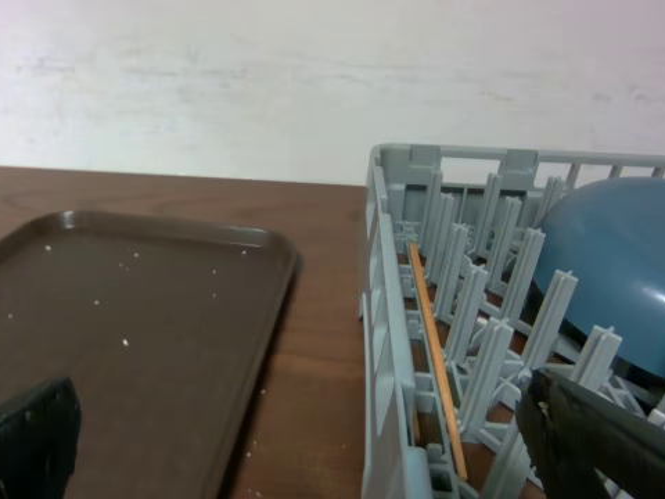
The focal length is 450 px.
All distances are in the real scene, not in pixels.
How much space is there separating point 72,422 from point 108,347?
0.878ft

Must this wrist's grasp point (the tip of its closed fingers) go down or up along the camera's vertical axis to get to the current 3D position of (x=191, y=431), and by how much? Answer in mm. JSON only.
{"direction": "down", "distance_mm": 80}

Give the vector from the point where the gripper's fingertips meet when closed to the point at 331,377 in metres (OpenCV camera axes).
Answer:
(0.008, 0.058, 0.231)

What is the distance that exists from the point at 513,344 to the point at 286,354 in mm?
178

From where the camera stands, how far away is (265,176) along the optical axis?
62.3cm

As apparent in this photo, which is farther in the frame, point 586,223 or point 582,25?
point 582,25

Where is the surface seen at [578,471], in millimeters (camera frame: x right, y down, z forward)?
(45, 41, 86)

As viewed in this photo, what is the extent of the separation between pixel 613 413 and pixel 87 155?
2.265 feet

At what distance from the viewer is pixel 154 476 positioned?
0.25 m

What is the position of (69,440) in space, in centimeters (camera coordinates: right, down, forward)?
(-5.4, 3.9, 8.8)

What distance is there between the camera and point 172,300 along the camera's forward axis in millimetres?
382

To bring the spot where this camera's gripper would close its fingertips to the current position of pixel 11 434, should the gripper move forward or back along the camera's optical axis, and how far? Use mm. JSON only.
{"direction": "back", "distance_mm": 25}

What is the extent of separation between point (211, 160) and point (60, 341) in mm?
347

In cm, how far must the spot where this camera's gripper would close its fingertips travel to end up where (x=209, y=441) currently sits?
20.6

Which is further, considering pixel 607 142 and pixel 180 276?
pixel 607 142

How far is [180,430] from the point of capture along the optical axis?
274 mm

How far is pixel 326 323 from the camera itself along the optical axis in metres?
0.37

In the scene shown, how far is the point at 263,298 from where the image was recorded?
0.39 m

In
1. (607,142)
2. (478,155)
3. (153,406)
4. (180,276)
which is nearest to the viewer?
(153,406)

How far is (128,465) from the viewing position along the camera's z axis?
0.822 ft

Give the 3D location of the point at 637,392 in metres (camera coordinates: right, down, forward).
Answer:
(0.190, 0.090, 0.298)

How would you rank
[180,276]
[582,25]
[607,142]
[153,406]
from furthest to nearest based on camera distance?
[607,142] → [582,25] → [180,276] → [153,406]

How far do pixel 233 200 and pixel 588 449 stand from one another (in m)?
0.52

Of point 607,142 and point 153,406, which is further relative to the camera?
point 607,142

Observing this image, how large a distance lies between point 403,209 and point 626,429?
16.58 inches

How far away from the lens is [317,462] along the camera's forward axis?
0.27 metres

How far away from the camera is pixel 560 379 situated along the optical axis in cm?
9.0
